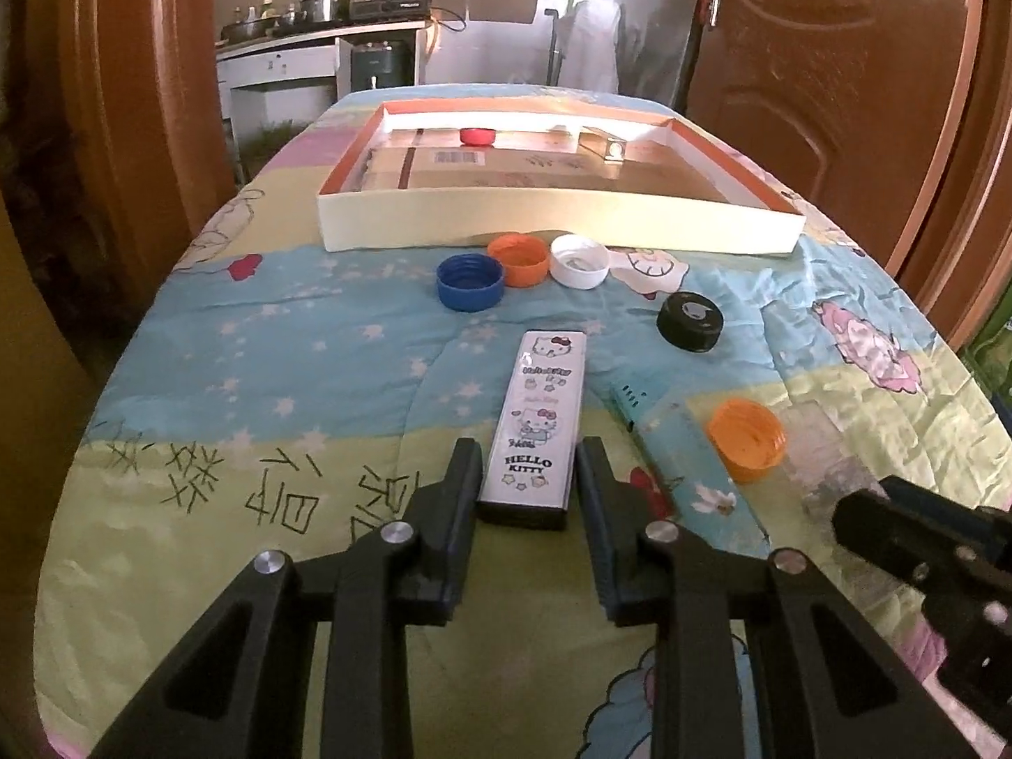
1. Considering the gripper fingers open to 4 cm, is the white Hello Kitty box seen at (540, 421) too wide to fit between them?
No
2. Versus the red cap seen at (478, 135), is the white Hello Kitty box seen at (540, 421) closer or farther in camera depth?
Closer
3. In the image, to move the red cap seen at (478, 135) to the white Hello Kitty box seen at (540, 421), is the direction down or up?
Down
